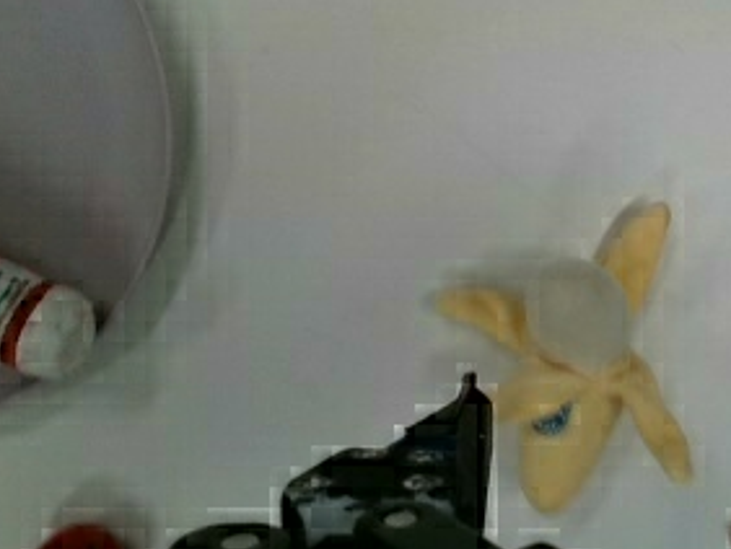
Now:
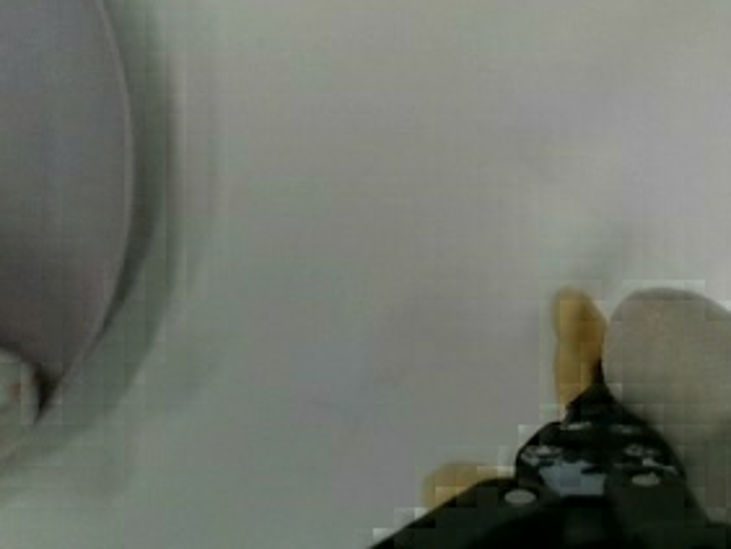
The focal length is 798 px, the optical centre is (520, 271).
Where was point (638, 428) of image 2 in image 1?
on the gripper
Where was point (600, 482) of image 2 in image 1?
on the gripper
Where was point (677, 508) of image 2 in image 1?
on the gripper
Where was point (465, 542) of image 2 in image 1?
on the gripper
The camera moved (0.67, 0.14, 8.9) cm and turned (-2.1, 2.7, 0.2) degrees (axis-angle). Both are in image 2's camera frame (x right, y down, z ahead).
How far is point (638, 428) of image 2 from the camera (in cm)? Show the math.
Match in image 1: it moves with the camera, so can't triangulate
Estimated depth ≈ 14.1 cm
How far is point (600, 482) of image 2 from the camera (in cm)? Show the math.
Match in image 1: it moves with the camera, so can't triangulate
Estimated depth ≈ 11.3 cm
